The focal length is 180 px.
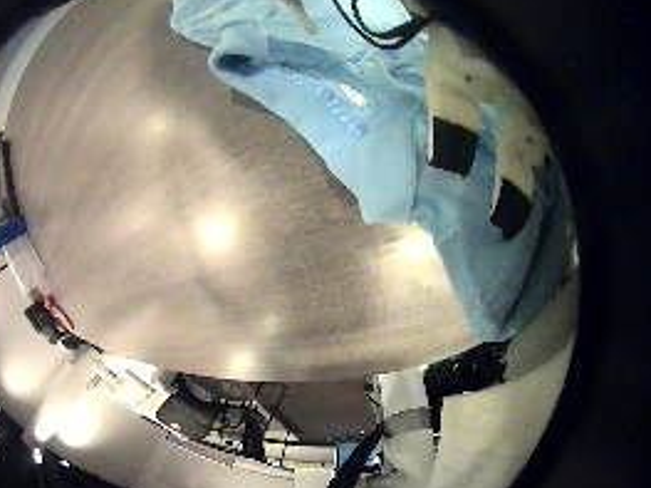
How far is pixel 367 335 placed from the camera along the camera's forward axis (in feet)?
0.713

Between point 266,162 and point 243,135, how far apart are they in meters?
0.029

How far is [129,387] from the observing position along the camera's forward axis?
0.933m

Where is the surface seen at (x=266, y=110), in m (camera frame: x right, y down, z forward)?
(-0.035, -0.105, 0.125)

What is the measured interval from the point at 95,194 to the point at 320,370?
41.6 centimetres

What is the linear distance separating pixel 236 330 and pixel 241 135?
227 millimetres

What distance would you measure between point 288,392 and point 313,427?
55.75 inches

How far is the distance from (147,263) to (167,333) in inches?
5.92

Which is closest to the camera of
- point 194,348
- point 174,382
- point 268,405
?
point 194,348

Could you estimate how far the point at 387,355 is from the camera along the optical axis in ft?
0.770

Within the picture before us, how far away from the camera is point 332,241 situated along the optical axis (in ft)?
0.557

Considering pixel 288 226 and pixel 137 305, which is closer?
pixel 288 226

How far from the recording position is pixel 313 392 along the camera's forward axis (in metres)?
1.664

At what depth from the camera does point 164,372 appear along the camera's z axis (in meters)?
0.746

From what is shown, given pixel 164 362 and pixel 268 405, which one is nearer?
pixel 164 362

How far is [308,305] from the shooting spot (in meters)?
0.195

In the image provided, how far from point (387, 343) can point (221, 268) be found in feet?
0.729

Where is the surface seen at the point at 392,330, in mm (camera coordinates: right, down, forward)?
(86, 98, 216)

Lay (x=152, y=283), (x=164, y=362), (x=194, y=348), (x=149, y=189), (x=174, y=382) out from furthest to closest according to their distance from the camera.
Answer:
(x=174, y=382) → (x=164, y=362) → (x=194, y=348) → (x=152, y=283) → (x=149, y=189)

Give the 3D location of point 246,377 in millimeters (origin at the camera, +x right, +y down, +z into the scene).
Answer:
(-125, 242, 258)

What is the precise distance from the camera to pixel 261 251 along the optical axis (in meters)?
0.168

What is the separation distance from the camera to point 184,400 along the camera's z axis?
0.710 m
